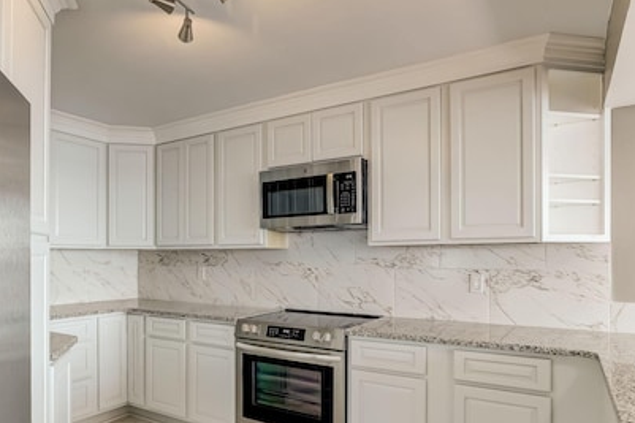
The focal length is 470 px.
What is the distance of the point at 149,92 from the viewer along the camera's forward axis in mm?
3148

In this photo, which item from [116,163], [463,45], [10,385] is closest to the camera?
[10,385]

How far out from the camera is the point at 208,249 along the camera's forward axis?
3.77 metres

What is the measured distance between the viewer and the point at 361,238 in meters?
3.31

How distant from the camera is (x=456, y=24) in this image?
95.6 inches

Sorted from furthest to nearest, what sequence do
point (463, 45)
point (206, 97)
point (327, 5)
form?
point (206, 97)
point (463, 45)
point (327, 5)

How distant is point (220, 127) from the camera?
11.9 feet

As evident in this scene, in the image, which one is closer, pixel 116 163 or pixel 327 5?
pixel 327 5

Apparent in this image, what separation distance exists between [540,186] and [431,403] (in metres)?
1.24

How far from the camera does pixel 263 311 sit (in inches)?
140

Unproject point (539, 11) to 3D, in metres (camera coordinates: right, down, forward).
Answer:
(0.97, -0.88, 2.34)

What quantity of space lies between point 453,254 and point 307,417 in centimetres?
134

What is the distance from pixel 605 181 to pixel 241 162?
2236 millimetres

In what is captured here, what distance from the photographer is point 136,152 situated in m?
3.96

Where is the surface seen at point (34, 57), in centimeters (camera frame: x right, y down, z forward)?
(-107, -58, 172)

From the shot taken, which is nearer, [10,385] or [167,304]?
[10,385]

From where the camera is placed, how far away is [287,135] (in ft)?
11.0

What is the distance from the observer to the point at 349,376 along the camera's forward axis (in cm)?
266

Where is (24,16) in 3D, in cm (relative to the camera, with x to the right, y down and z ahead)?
(-103, -68, 161)

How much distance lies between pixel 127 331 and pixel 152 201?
44.2 inches

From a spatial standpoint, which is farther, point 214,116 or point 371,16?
point 214,116

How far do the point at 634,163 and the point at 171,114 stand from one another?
2.99 metres

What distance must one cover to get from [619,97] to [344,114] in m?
1.43
